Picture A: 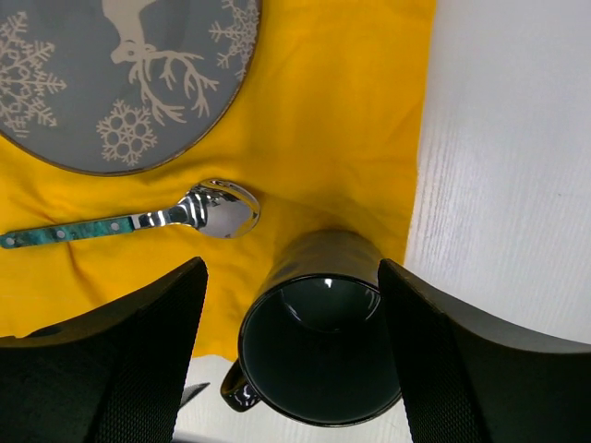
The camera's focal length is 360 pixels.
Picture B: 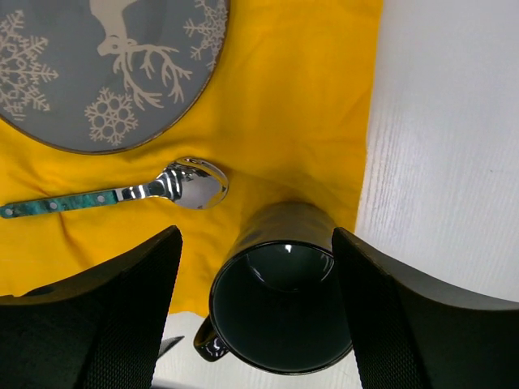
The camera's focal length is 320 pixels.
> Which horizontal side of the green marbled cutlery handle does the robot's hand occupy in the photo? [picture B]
Right.
